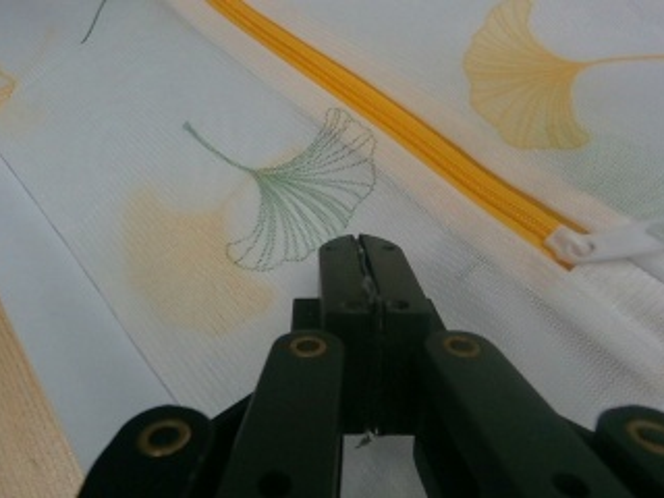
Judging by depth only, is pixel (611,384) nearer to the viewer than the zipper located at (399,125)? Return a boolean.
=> True
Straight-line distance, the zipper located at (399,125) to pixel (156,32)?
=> roughly 99 millimeters
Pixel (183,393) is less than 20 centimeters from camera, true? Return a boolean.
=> True
